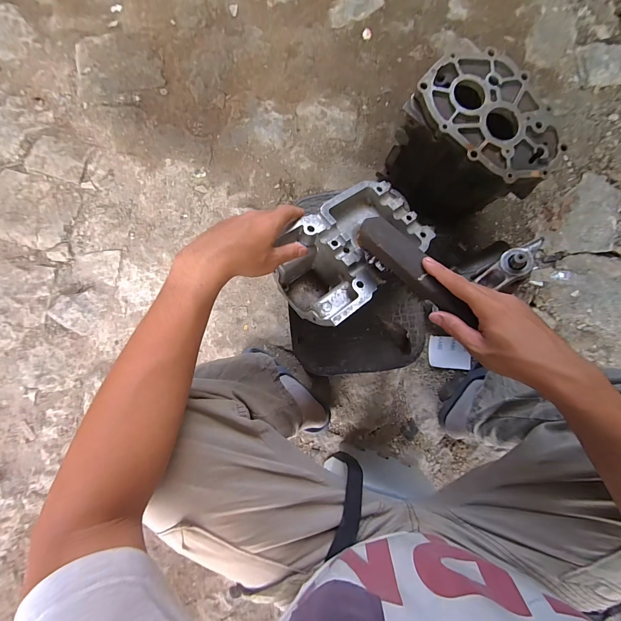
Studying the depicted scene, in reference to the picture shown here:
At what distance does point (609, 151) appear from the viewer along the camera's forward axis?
2.387 feet

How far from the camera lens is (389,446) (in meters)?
0.695

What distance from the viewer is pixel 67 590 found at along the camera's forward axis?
18.3 centimetres

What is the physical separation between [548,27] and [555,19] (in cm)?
2.5

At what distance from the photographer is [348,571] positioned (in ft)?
0.965

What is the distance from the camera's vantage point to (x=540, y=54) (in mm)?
749

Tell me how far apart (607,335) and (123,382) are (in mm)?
915

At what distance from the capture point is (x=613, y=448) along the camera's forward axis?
261 mm

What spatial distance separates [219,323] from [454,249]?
0.614 m

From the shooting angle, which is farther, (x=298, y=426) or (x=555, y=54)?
(x=555, y=54)

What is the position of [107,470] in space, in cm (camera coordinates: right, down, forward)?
(-14.7, 11.7, 22.2)

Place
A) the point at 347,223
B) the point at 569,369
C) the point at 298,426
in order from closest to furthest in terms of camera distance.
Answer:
the point at 569,369
the point at 347,223
the point at 298,426

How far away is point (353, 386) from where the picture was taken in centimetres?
71.5

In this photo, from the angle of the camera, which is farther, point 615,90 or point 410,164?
point 615,90

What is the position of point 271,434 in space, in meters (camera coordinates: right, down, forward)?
(-0.049, 0.155, 0.382)

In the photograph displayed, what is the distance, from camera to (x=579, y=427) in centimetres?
27.8

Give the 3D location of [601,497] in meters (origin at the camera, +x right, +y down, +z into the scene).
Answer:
(0.279, 0.179, 0.293)

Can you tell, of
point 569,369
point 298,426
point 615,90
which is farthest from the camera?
point 615,90

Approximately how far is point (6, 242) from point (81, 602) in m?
0.937

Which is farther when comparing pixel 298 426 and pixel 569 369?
pixel 298 426

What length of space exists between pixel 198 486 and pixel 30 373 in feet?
2.402

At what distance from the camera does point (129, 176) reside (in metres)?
0.787

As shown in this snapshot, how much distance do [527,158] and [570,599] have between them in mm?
609
